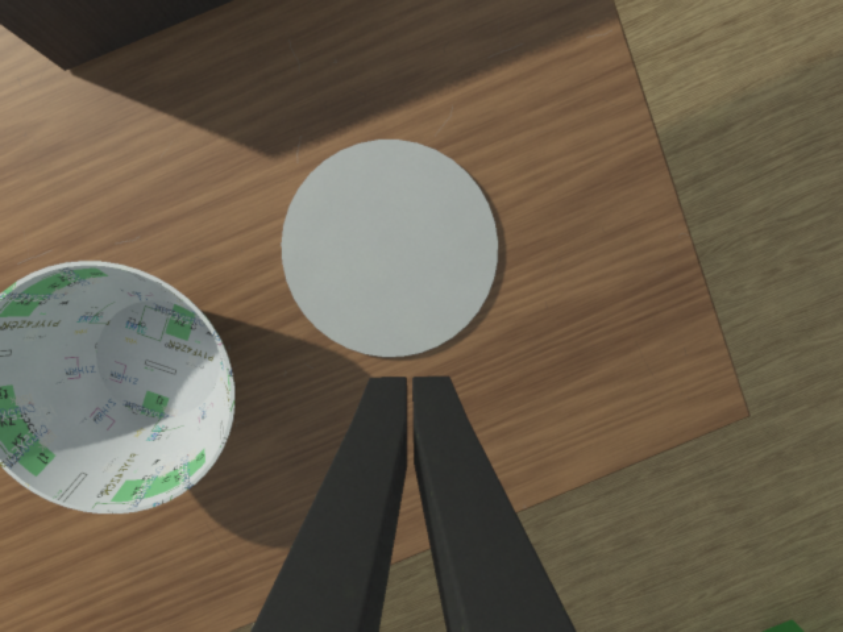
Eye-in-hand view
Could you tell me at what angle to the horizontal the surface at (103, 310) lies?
Approximately 67°
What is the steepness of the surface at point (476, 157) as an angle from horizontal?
Approximately 0°
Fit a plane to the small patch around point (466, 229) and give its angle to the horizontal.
Approximately 0°
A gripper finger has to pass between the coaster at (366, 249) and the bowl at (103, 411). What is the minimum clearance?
Approximately 1.5 in
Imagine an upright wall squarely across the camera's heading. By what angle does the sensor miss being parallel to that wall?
Approximately 80°
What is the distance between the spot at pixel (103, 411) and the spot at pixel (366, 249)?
Approximately 5.7 in
